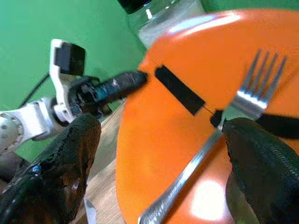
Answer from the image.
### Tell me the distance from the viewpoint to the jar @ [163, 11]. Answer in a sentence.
That's 27.2 centimetres.

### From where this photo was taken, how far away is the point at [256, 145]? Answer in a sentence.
That's 7.1 centimetres.

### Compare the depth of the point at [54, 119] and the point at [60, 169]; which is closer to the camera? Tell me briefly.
The point at [60, 169], by the look of it.

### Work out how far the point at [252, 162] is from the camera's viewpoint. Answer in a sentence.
It's 7.3 centimetres away.

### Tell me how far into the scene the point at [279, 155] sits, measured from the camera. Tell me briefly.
Estimated at 6.4 centimetres.

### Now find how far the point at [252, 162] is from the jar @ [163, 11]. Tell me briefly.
roughly 25.8 centimetres

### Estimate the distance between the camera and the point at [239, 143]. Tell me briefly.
Estimated at 8.2 centimetres.

